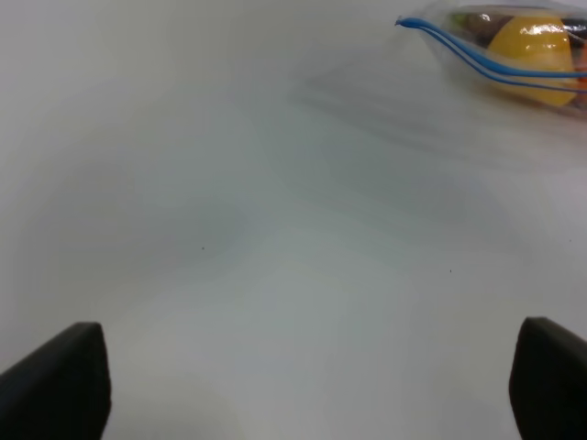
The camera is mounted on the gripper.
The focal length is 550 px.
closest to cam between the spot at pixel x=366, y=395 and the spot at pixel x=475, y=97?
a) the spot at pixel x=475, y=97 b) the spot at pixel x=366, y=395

b)

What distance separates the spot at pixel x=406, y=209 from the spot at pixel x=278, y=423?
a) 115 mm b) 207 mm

b)

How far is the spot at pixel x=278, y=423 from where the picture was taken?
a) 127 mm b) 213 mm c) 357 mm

c)

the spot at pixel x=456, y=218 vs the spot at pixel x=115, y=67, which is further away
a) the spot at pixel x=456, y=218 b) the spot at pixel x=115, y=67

b)

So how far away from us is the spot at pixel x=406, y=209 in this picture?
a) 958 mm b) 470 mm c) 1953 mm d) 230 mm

b)

